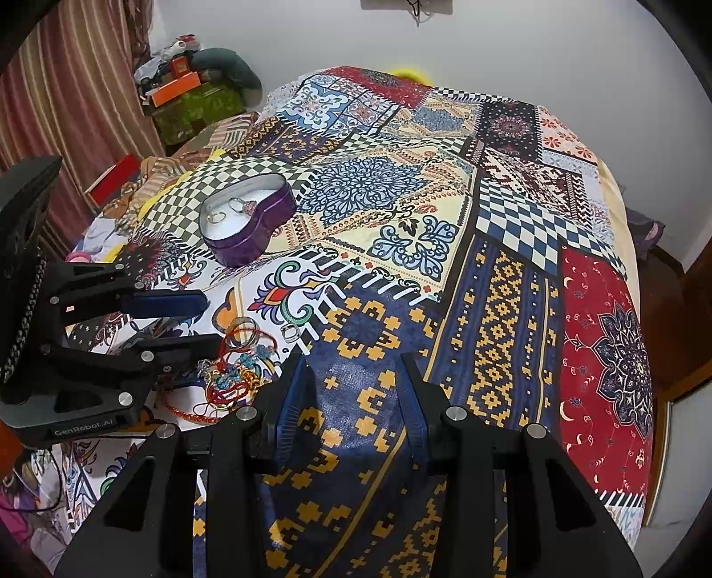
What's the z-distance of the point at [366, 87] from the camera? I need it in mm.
approx. 497 millimeters
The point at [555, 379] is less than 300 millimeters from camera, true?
yes
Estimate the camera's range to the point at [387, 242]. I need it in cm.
approx. 18.4 centimeters
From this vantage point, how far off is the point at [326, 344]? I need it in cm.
approx. 14.3 centimeters
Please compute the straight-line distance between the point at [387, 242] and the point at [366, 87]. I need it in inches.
approx. 21.1 inches
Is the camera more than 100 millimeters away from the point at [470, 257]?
yes
